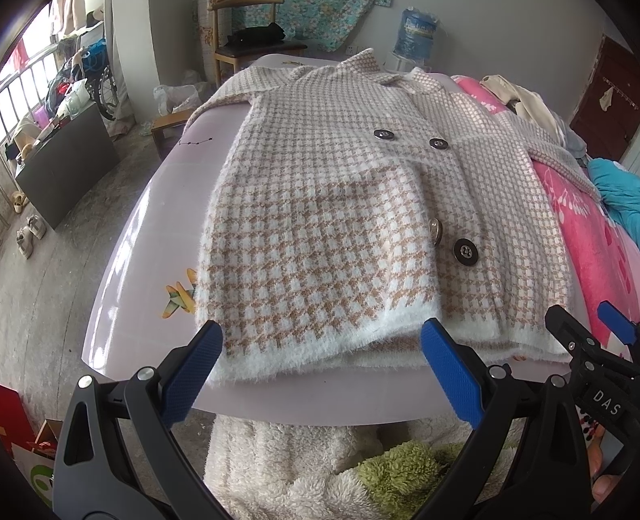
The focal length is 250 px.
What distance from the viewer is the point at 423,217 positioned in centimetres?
18.4

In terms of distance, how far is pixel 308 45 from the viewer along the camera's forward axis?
1244mm

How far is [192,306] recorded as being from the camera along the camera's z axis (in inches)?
6.99

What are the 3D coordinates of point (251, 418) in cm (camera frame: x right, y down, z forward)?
(-5.0, 11.5, 14.8)

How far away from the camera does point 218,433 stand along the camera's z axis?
6.17 inches

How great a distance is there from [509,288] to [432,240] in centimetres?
11.5

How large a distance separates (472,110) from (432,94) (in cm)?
9.9

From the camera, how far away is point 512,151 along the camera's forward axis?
0.311m

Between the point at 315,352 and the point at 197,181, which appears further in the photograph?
the point at 197,181

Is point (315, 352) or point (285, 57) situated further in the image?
point (285, 57)

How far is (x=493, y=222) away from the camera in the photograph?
0.233m

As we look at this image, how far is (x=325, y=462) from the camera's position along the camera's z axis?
5.48 inches

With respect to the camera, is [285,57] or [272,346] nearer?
[272,346]

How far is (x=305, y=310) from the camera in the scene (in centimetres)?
16.7

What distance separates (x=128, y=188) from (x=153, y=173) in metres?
0.143

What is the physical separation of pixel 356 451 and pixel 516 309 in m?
0.194

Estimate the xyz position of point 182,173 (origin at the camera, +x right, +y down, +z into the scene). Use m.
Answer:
(-0.160, -0.099, 0.243)

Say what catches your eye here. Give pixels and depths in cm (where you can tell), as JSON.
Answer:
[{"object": "pale lilac table", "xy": [158, 190], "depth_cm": 23.0}, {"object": "chair", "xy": [255, 49], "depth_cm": 80.7}, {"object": "beige-and-white houndstooth knit coat", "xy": [320, 207], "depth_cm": 20.8}, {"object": "water jug", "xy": [415, 33]}]
